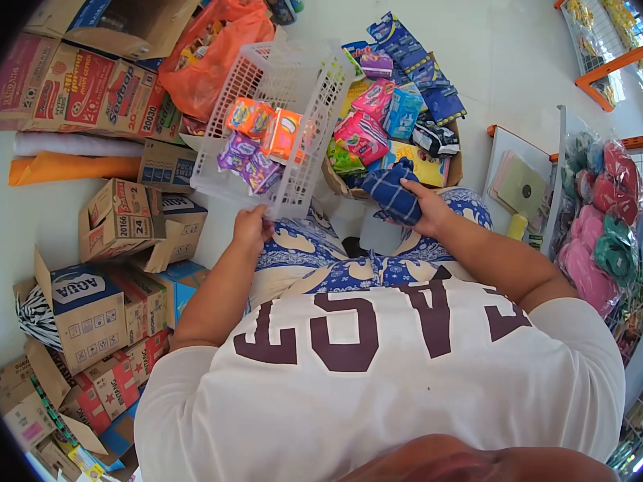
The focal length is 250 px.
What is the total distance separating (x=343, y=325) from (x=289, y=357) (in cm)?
4.9

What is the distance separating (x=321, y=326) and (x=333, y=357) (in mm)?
29

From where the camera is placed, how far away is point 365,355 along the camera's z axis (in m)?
0.165

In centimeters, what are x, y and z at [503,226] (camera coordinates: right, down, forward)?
(73.2, -6.0, 80.1)

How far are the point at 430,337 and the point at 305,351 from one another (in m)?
0.094

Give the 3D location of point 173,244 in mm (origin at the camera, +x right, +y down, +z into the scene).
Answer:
(-645, 18, 939)

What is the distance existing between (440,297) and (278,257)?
1.200 ft

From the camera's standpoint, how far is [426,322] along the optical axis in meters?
0.175

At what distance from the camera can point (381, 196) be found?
17.51 inches

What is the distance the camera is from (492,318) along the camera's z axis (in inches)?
6.17

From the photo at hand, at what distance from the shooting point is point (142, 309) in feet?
2.677

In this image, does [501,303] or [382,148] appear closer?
[501,303]

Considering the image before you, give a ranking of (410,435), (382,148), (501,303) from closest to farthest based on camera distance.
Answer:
(410,435) < (501,303) < (382,148)

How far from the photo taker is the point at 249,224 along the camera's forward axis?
0.460 meters

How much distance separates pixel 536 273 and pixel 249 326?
14.79 inches

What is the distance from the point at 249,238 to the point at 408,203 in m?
0.301

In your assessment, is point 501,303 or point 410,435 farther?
point 501,303

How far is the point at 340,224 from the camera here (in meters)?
1.041

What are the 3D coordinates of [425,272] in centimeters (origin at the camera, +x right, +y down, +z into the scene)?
(15.1, 4.7, 33.4)

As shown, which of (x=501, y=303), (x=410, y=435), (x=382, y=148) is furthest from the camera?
(x=382, y=148)

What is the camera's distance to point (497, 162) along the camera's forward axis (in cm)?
75.7

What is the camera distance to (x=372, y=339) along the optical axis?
173 millimetres
